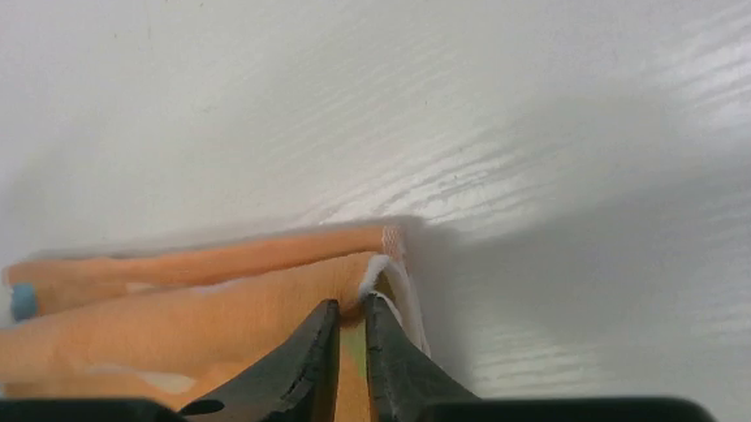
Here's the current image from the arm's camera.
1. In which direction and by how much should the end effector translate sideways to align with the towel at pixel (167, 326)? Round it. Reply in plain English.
The lateral offset of the towel at pixel (167, 326) from the gripper fingertips is 7 cm to the left.
